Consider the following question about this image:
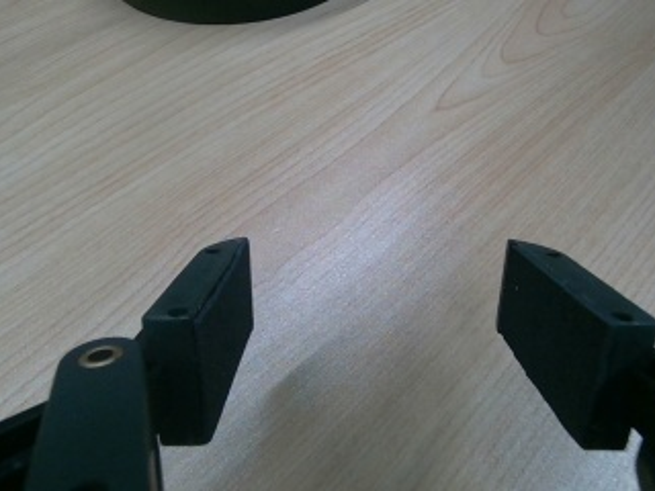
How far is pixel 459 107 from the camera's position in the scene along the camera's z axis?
0.587 ft

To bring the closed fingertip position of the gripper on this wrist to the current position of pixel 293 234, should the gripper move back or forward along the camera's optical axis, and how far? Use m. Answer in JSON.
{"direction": "forward", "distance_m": 0.033}

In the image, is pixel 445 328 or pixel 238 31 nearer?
pixel 445 328

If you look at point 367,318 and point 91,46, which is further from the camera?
point 91,46

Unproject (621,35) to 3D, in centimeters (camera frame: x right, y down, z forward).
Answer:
(13.7, -9.8, 20.3)

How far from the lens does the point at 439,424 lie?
4.40 inches

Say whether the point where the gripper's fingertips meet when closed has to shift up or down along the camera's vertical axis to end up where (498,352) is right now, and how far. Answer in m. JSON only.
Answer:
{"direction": "down", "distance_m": 0.022}

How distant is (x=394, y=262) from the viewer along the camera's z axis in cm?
13.9

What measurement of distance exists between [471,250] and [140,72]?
162mm

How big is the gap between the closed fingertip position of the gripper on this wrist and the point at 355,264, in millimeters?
26

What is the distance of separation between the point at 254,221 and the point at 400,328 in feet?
0.196

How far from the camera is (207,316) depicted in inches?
2.85

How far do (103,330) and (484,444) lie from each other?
109mm

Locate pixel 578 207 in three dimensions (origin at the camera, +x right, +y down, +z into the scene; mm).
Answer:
(85, -13, 149)

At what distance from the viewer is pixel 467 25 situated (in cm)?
21.2

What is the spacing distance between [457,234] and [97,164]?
133 mm

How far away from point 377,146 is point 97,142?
0.359 feet

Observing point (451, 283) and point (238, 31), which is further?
point (238, 31)

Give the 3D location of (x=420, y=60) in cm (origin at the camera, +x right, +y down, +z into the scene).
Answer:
(4.2, -8.3, 19.7)

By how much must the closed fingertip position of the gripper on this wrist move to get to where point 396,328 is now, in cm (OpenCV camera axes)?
(0.8, 1.6, 1.4)

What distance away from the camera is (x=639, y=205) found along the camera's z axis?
0.487 ft

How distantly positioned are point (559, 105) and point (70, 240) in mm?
190

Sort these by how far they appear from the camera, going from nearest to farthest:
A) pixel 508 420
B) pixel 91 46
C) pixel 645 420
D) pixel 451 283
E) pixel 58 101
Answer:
pixel 645 420
pixel 508 420
pixel 451 283
pixel 58 101
pixel 91 46

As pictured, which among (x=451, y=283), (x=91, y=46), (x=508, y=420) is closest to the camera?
(x=508, y=420)

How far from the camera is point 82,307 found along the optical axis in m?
0.134

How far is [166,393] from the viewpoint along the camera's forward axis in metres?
0.071

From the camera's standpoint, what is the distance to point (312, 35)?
0.211 m
